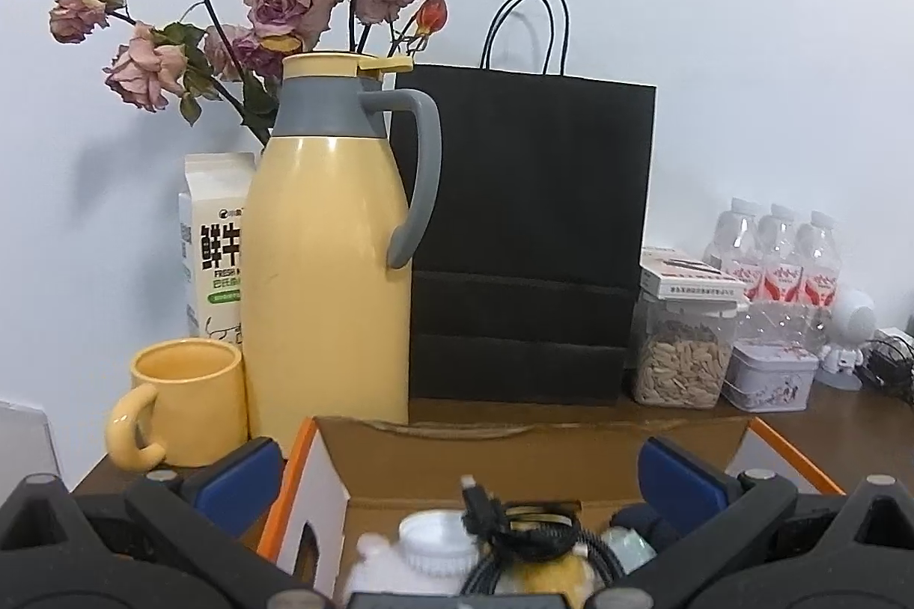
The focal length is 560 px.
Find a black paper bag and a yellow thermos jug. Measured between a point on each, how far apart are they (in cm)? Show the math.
Black paper bag: at (525, 239), depth ≈ 53.0 cm
Yellow thermos jug: at (327, 253), depth ≈ 38.1 cm
Difference in the image plane ≈ 15.7 cm
Depth difference = 53.0 - 38.1 = 14.9 cm
Distance = √(difference in the image plane² + depth difference²) = √(15.7² + 14.9²) = 21.6 cm
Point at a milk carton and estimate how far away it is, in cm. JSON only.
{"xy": [215, 246], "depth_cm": 45.6}
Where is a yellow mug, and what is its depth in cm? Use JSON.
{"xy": [185, 403], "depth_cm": 37.5}
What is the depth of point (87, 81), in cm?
57.2
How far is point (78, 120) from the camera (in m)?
0.585
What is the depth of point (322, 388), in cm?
40.4
